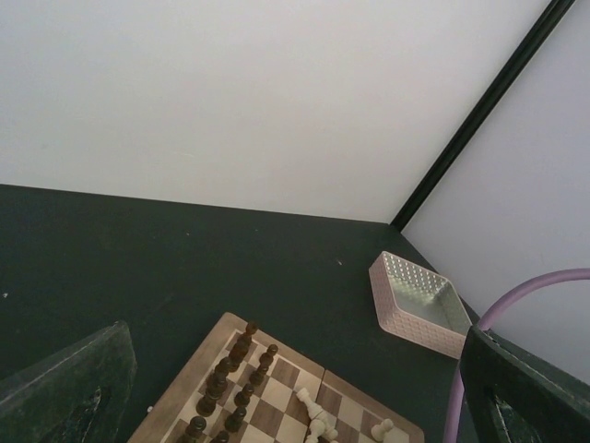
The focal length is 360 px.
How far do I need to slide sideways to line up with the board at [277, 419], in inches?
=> 1 in to the left
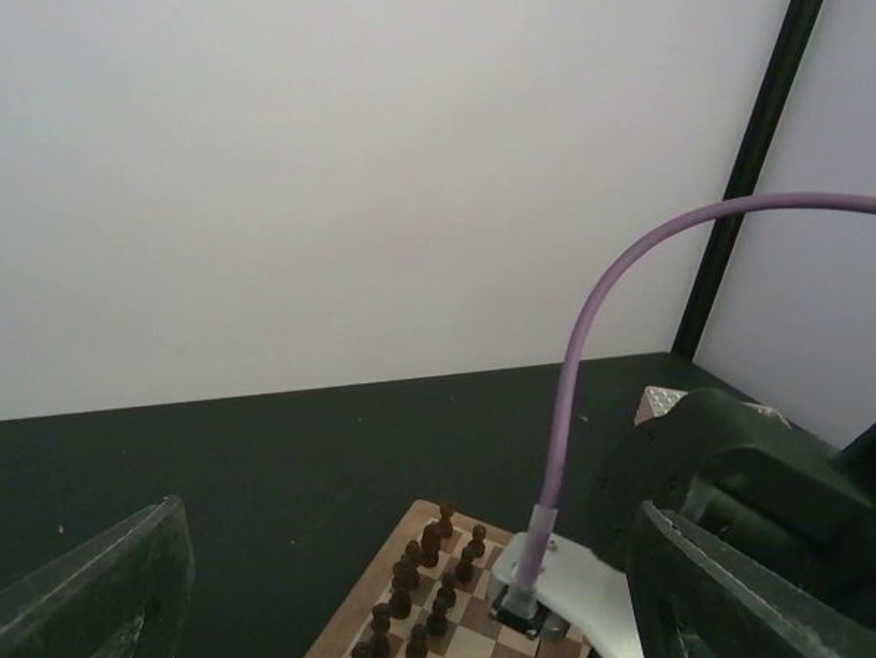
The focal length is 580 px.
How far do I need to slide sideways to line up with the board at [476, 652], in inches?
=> 2 in to the right
